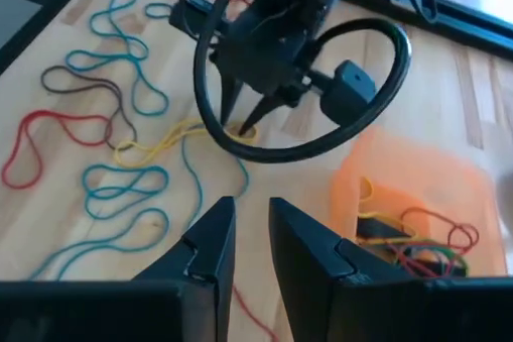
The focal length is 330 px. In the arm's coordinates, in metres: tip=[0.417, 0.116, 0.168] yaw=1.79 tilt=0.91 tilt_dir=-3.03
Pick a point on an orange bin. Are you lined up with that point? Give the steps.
Orange bin: at (421, 179)
Where the gripper would land if it went straight down: (211, 298)
Gap right in the picture ≈ 0.209 m
Gap up in the picture ≈ 0.114 m
Picture right, in the arm's axes = (cos(yaw), sin(yaw)) = (cos(1.79), sin(1.79)) = (-0.217, 0.976)
Picture up, in the arm's axes = (-sin(yaw), cos(yaw)) = (-0.976, -0.217)
Move = gap right × picture right + gap up × picture up = 0.209 × (-0.217, 0.976) + 0.114 × (-0.976, -0.217) = (-0.157, 0.179) m
Target = tip + move = (0.417, 0.116) + (-0.157, 0.179) = (0.260, 0.295) m
Length of the move = √((-0.157)² + 0.179²) = 0.238 m
Lined up (within 0.02 m)? 0.238 ≥ 0.02, so no
